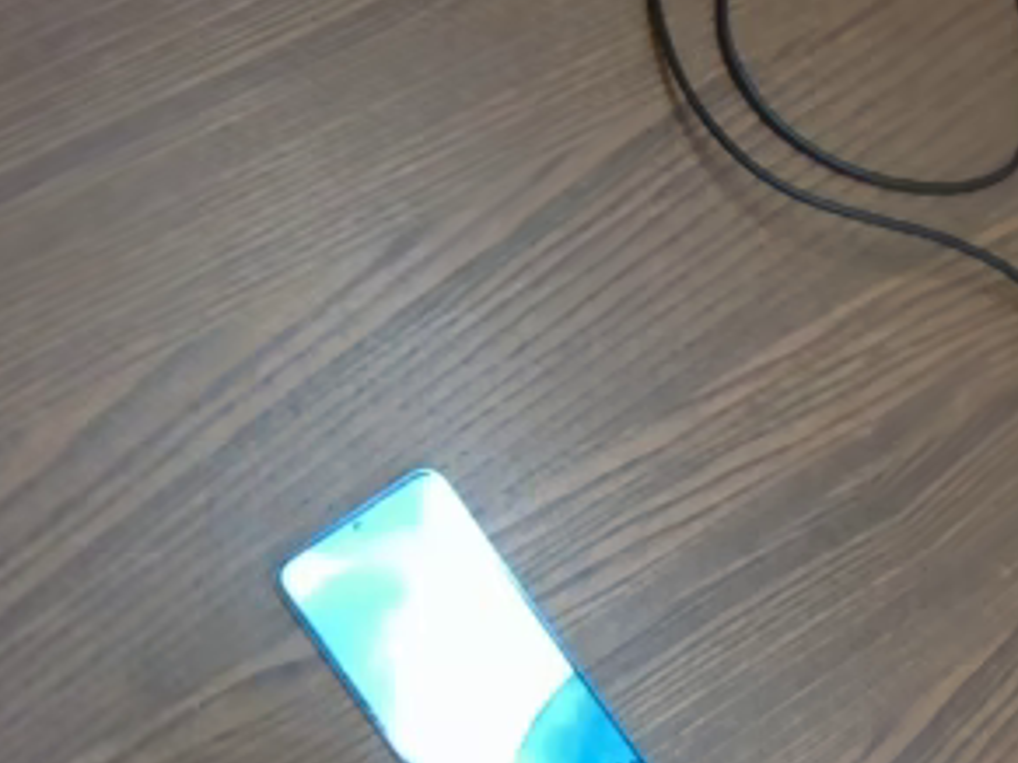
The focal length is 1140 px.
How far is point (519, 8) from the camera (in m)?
0.503
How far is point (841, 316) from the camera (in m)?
0.517
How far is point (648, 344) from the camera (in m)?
0.492
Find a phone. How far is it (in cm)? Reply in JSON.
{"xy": [404, 593], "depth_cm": 44.3}
